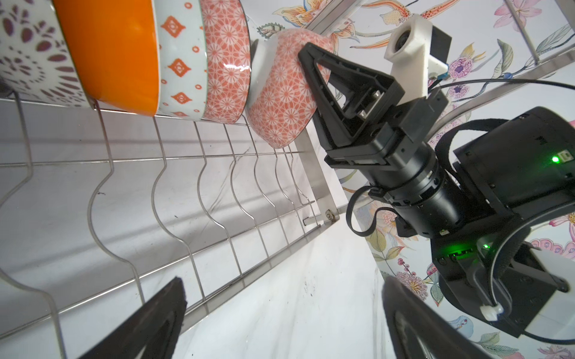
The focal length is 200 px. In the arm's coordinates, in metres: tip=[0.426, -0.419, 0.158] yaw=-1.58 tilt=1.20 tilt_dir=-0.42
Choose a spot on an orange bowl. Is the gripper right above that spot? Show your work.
Orange bowl: at (108, 29)
Where the gripper would land: (166, 301)
Gap right in the picture ~ -0.104 m
Gap up in the picture ~ 0.114 m
Picture right, in the arm's axes = (cos(yaw), sin(yaw)) = (cos(-1.58), sin(-1.58)) = (-0.009, -1.000)
Picture up, in the arm's axes = (-sin(yaw), cos(yaw)) = (1.000, -0.009)
Move = gap right * picture right + gap up * picture up = -0.104 * (-0.009, -1.000) + 0.114 * (1.000, -0.009) = (0.115, 0.103) m
Target = tip + move = (0.426, -0.419) + (0.115, 0.103) = (0.541, -0.316) m
Length of the move = sqrt(0.115**2 + 0.103**2) = 0.154 m
Lined up (within 0.02 m)? 0.154 >= 0.02, so no
